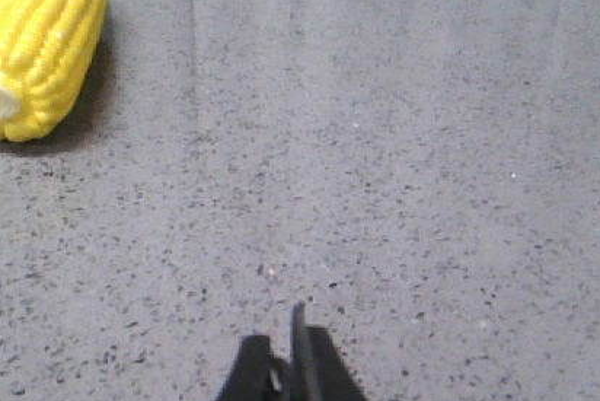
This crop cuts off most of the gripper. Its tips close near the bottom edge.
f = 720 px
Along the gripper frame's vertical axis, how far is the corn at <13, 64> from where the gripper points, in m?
The gripper should go 0.021 m up.
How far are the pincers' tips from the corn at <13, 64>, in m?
Looks like 0.193 m.
